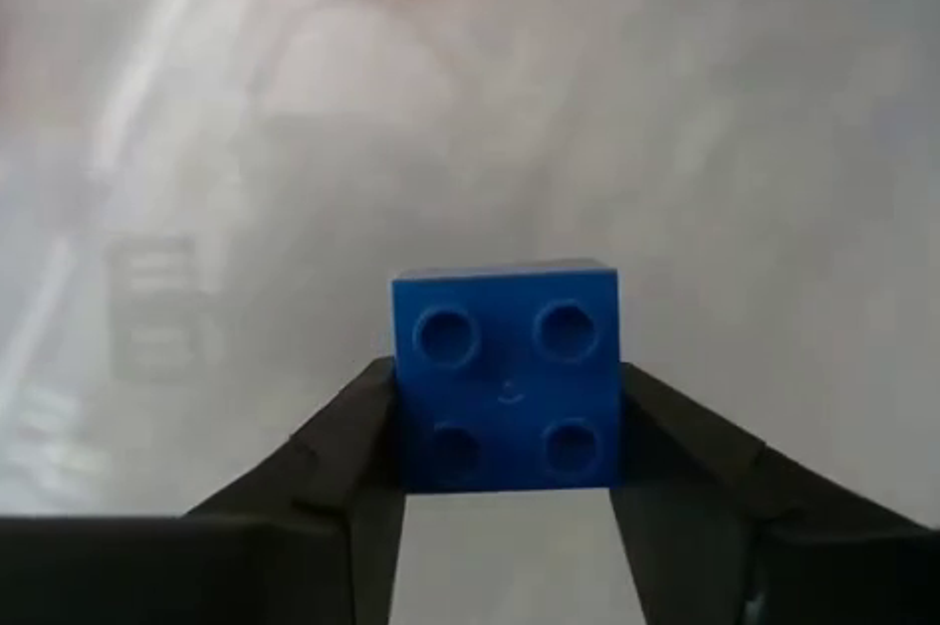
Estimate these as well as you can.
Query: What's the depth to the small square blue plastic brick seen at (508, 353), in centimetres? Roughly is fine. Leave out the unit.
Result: 9
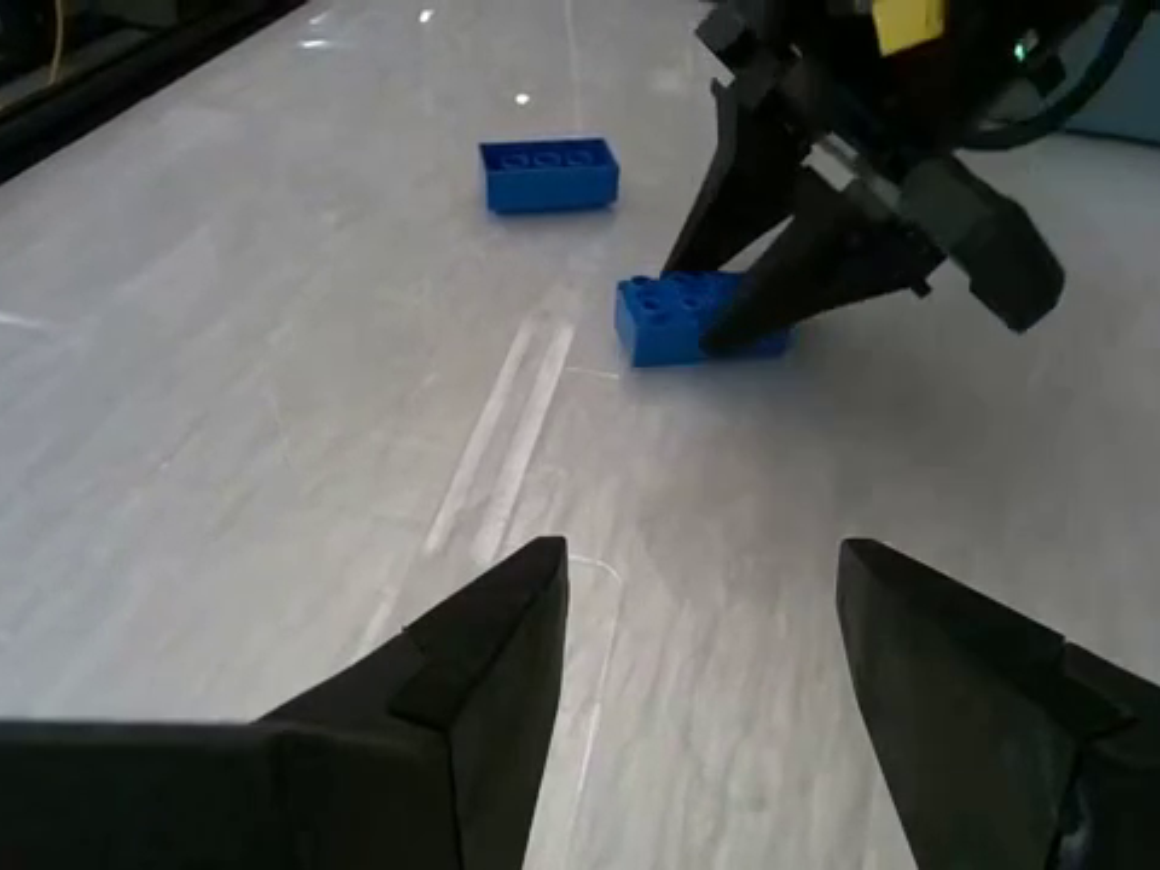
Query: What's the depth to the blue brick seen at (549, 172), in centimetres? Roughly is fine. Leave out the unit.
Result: 37
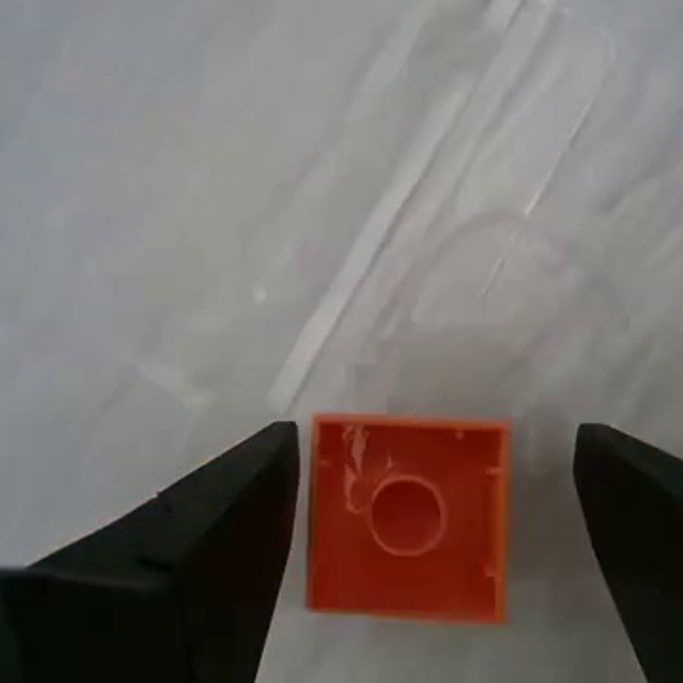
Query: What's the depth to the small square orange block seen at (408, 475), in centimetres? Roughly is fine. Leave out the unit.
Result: 10
